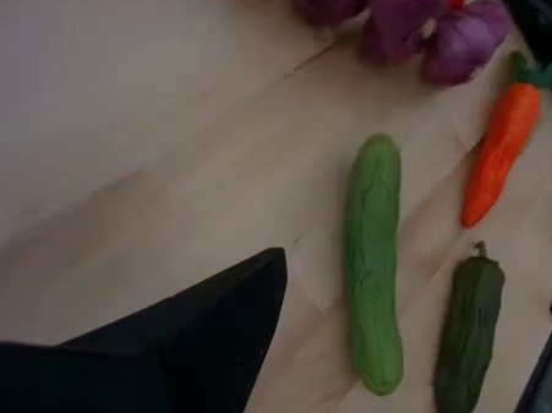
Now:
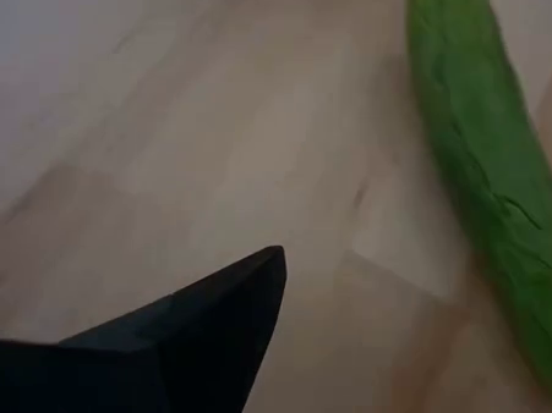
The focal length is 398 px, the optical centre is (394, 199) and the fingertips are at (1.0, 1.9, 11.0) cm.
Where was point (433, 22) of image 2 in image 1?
[369, 170]
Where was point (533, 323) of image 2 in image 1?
[359, 333]
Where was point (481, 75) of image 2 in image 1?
[381, 206]
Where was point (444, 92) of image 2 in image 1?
[361, 207]
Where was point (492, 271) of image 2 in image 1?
[350, 304]
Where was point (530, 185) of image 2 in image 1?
[383, 267]
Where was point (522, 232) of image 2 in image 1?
[370, 289]
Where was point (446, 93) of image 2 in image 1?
[362, 208]
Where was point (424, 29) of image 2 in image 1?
[363, 171]
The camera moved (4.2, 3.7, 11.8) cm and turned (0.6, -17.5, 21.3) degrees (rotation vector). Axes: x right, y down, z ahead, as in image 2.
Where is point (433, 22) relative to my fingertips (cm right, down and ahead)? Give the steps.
Same point in image 1: (369, 170)
Lens distortion: small
Without the rotation = (369, 170) rotated by (-0.6, 17.5, -21.3) degrees = (481, 162)
Disparity in y = 162 − 22 = 140 px
Pixels from centre = 162 − 199 = -37 px
Depth = (focal length × move down − pixels from centre × move ahead) ÷ disparity = (398 × 3.7 − (-37) × 11.8) ÷ 140 = (1472.6 − (-436.6)) ÷ 140 = 1909.2 ÷ 140 = 13.6 cm
Right of the camera = (x − centre x) × depth ÷ focal length = (433 − 394) × 13.6 ÷ 398 = 1.3 cm
Down from the camera = (y − centre y) × depth ÷ focal length = (22 − 199) × 13.6 ÷ 398 = -6.0 cm
From the fingertips = (right, down, depth) − fingertips = (1.3, -6.0, 13.6) − (1.0, 1.9, 11.0) = (0.3, -7.9, 2.6) cm
Would the fingertips close on that exact spot? no
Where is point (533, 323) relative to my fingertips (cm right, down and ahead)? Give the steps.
Same point in image 1: (359, 333)
Lens distortion: small
Without the rotation = (359, 333) rotated by (-0.6, 17.5, -21.3) degrees = (534, 324)
Disparity in x = 534 − 533 = 1 px, too small to triangulate
Depth ≈ 12.3 cm
Right of the camera = (x − centre x) × depth ÷ focal length = (533 − 394) × 12.3 ÷ 398 = 4.3 cm
Down from the camera = (y − centre y) × depth ÷ focal length = (323 − 199) × 12.3 ÷ 398 = 3.8 cm
From the fingertips = (right, down, depth) − fingertips = (4.3, 3.8, 12.3) − (1.0, 1.9, 11.0) = (3.3, 1.9, 1.3) cm
Would the fingertips close on that exact spot? no
